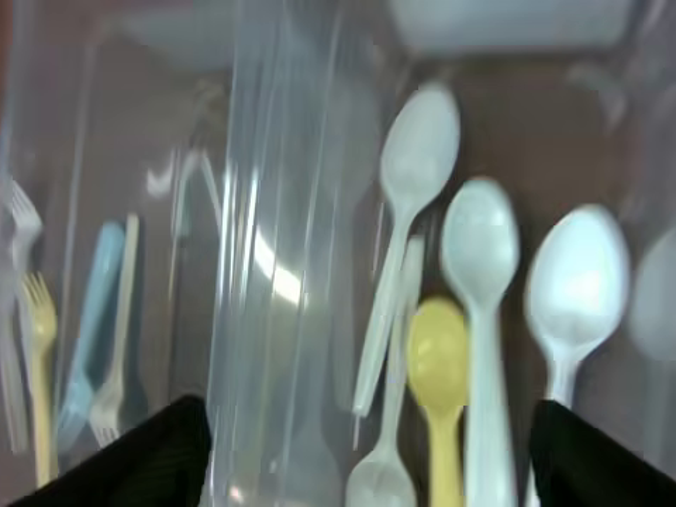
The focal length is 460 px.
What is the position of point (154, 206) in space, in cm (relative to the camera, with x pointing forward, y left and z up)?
(30.5, 11.9, 3.1)

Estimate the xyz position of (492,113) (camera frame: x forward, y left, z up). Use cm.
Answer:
(21.4, -7.4, 6.7)

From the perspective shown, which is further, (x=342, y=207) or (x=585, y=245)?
(x=342, y=207)

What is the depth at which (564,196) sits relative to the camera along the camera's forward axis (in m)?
0.199

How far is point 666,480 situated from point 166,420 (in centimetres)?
7.8

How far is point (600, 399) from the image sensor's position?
189mm

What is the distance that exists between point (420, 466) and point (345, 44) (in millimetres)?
224

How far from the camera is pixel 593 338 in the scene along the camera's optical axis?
7.30 inches

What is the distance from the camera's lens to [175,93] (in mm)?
303

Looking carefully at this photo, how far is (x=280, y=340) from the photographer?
0.850 ft

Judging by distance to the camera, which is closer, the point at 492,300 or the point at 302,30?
the point at 492,300

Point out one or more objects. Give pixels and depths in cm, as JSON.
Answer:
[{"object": "white spoons", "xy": [479, 240], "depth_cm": 20.7}, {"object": "yellow spoon", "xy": [440, 369], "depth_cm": 20.7}]

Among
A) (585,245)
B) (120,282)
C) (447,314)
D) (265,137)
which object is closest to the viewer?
(585,245)

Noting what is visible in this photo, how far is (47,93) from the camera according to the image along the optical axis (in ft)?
1.172

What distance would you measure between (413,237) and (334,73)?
0.333ft

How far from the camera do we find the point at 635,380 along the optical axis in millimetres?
184

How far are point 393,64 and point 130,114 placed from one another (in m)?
0.189

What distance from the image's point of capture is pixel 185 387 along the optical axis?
0.287m
